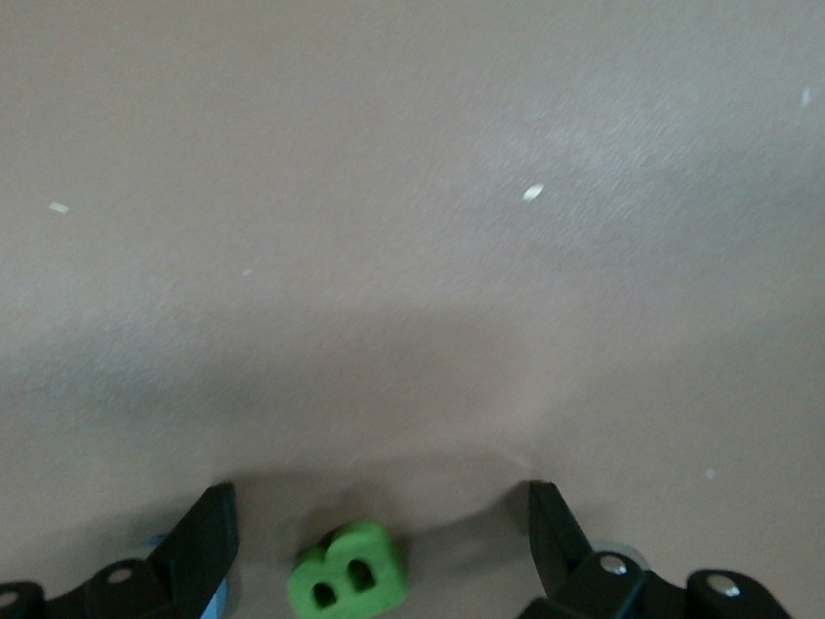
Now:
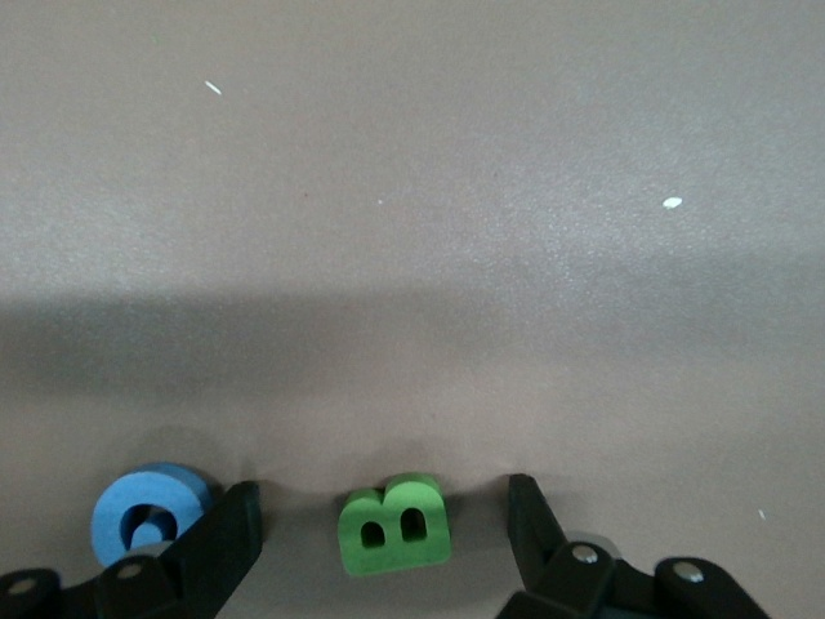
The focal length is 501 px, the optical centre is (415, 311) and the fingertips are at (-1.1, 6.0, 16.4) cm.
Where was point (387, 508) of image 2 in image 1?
[331, 565]
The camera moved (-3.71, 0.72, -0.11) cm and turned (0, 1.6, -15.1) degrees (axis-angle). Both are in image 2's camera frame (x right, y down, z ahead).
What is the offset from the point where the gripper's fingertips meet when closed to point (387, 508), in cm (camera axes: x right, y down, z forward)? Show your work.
In image 1: (331, 565)
Lens distortion: small
Corrected for the turn = (331, 565) rotated by (0, -1.6, 15.1) degrees = (253, 534)
Parallax in x = 253 - 387 = -134 px
Pixels from centre = 253 - 415 = -162 px
Depth = (focal length × move right - pixels from centre × move ahead) / parallax = (501 × (-3.71) - (-162) × (-0.11)) / (-134) = (-1858.71 - 17.82) / (-134) = -1876.53 / (-134) = 14.0 cm
Right of the camera = (x - centre x) × depth / focal length = (387 - 415) × 14.0 / 501 = -0.8 cm
Down from the camera = (y - centre y) × depth / focal length = (508 - 311) × 14.0 / 501 = 5.5 cm
From the fingertips = (right, down, depth) - fingertips = (-0.8, 5.5, 14.0) - (-1.1, 6.0, 16.4) = (0.3, -0.5, -2.4) cm
Between the fingers? yes
